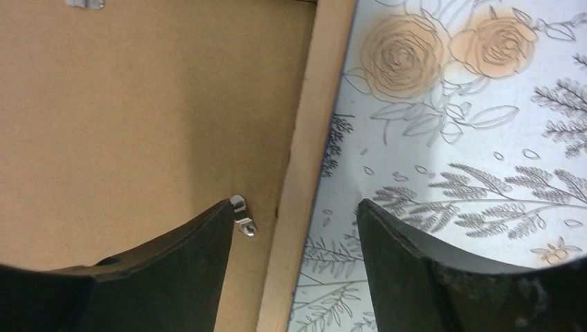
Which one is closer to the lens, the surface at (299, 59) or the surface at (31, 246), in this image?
The surface at (299, 59) is closer.
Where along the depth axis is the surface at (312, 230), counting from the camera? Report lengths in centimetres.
15.9 cm, roughly.
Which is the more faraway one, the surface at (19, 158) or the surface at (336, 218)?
The surface at (19, 158) sits farther back.
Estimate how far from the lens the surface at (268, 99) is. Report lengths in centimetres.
Approximately 15.2 cm.
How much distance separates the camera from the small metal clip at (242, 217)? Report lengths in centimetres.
Its depth is about 16.2 cm.
